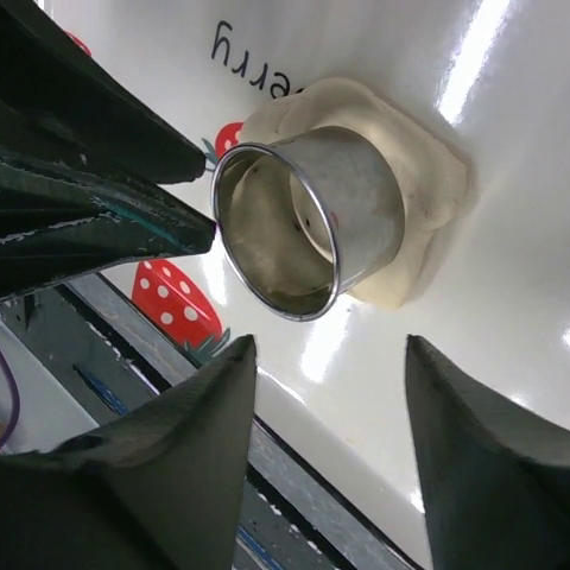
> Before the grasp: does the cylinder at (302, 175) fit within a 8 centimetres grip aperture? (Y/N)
Y
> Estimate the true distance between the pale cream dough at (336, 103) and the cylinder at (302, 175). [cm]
4.1 centimetres
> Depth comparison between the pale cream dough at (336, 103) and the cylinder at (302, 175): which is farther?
the pale cream dough
